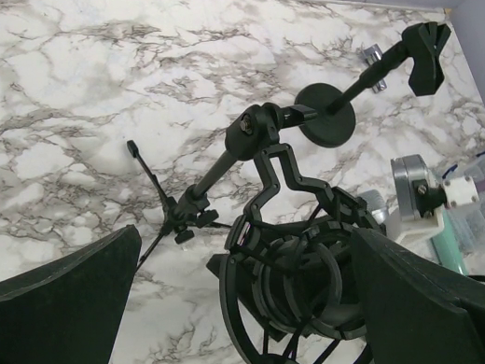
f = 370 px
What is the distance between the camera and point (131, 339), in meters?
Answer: 0.405
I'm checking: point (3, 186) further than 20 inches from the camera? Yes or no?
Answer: No
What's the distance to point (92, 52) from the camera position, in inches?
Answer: 19.2
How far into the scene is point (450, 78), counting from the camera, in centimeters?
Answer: 74.5
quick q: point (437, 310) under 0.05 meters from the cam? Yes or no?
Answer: No
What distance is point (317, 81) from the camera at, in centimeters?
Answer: 61.0
